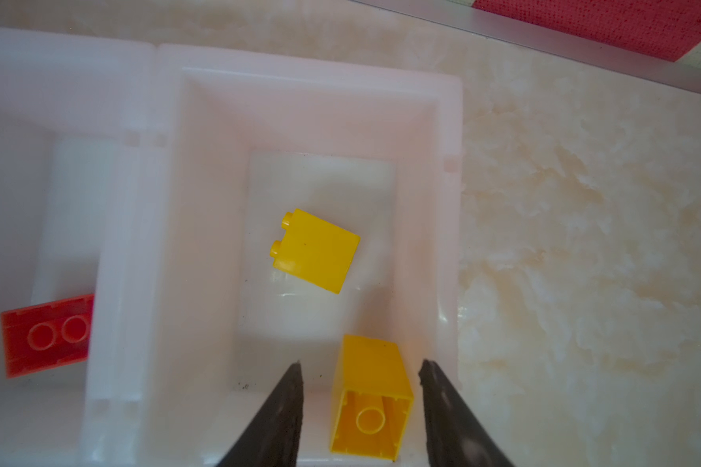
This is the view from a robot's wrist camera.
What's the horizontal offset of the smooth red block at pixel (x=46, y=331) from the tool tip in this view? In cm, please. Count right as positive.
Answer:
-16.2
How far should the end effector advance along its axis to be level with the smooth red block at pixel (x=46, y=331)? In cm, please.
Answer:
3.7
